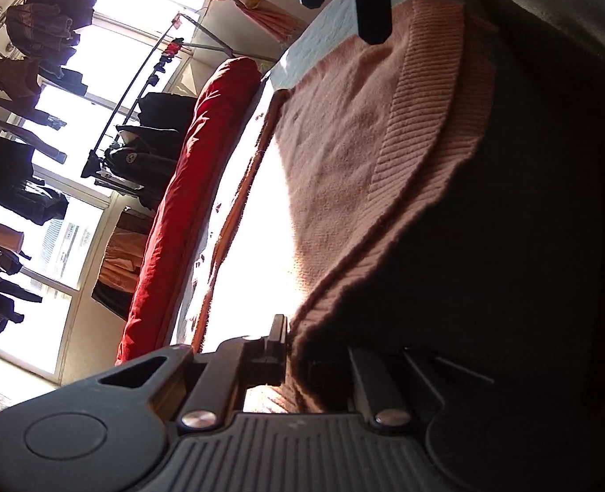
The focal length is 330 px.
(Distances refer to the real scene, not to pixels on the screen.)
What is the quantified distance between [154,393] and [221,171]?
0.968 m

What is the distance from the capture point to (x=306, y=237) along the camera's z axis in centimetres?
25.9

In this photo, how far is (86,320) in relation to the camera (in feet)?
7.099

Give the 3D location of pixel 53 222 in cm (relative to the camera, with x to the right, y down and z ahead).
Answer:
(-202.7, -18.6, 212.5)

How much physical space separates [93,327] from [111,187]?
110.6 cm

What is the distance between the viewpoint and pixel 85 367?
211.6 centimetres

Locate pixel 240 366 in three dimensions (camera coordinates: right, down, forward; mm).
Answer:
(-18, 34, 89)

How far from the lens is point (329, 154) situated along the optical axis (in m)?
0.272

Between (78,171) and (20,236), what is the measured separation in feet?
3.114

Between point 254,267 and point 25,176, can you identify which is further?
point 25,176

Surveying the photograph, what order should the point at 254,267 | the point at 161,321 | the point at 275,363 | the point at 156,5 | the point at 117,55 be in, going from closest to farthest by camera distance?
the point at 275,363 < the point at 254,267 < the point at 161,321 < the point at 156,5 < the point at 117,55

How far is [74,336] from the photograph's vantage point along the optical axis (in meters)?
2.111

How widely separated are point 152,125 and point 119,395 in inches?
96.99

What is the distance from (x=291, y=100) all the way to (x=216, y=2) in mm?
2134

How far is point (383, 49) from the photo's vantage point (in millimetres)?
277

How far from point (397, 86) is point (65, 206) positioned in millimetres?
2524

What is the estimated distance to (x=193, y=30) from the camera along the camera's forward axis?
2167 mm

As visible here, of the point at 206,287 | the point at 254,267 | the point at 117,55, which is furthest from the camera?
the point at 117,55

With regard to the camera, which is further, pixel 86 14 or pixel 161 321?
pixel 86 14

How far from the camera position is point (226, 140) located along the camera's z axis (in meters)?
1.000

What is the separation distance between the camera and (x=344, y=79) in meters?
0.314

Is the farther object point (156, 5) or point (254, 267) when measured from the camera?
point (156, 5)

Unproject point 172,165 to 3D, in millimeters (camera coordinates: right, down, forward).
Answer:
(-685, -425, 1611)
